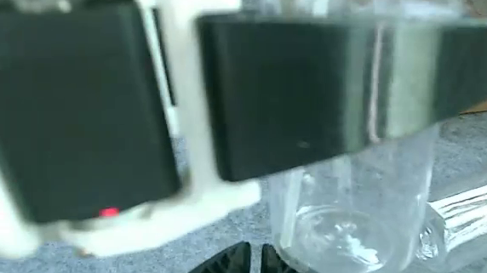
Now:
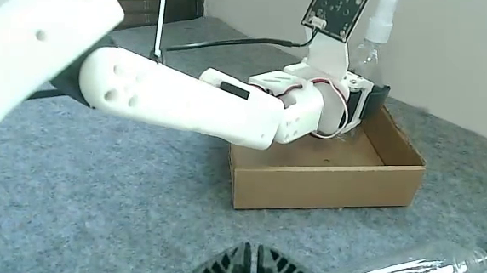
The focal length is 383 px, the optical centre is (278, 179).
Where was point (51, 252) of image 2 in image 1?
hidden
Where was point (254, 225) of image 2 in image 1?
hidden
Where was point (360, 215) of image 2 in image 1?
[437, 127]
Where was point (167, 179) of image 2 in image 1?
hidden
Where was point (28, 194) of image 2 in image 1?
hidden
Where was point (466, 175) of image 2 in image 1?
out of view
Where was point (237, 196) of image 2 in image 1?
hidden
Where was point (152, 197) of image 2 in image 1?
hidden
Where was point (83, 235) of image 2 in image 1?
hidden
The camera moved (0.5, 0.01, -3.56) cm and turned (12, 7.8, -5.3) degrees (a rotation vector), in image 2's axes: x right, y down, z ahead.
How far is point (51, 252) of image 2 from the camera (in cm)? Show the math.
In image 1: hidden, so can't triangulate
Estimated depth: about 25.7 cm
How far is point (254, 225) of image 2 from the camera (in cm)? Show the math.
In image 1: hidden, so can't triangulate
Estimated depth: about 29.5 cm
